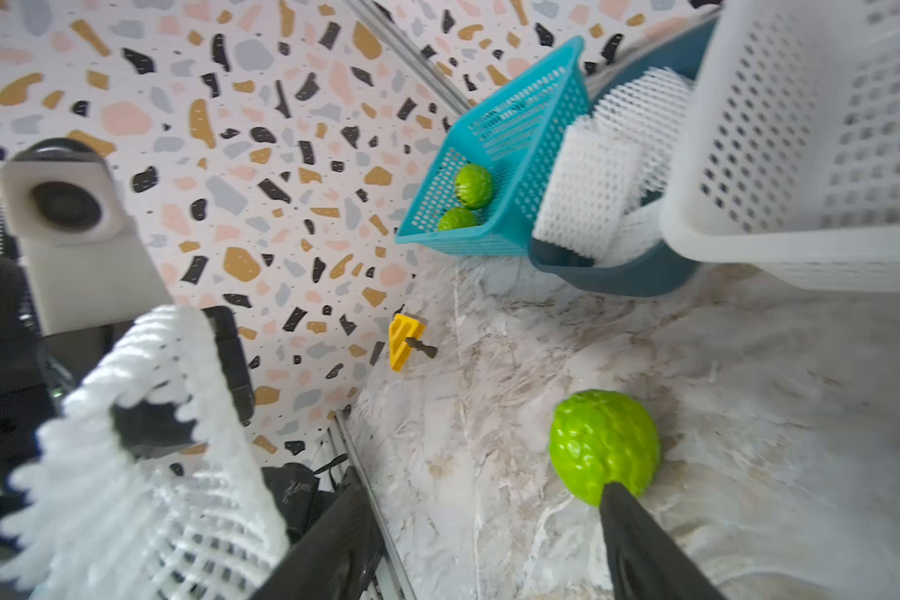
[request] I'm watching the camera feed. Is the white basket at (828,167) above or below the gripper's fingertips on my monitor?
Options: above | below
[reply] above
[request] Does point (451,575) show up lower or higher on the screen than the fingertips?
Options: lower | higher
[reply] lower
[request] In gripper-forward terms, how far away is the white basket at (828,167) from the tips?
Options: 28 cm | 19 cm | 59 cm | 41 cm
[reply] 19 cm
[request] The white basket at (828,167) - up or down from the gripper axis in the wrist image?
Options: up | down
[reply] up
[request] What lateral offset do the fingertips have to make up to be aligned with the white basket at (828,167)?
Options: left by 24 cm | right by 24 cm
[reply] right by 24 cm
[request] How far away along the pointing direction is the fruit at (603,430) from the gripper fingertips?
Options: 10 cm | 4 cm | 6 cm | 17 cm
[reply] 10 cm
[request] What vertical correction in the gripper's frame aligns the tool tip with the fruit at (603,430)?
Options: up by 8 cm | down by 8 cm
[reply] down by 8 cm
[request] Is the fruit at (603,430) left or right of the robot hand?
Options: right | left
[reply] right
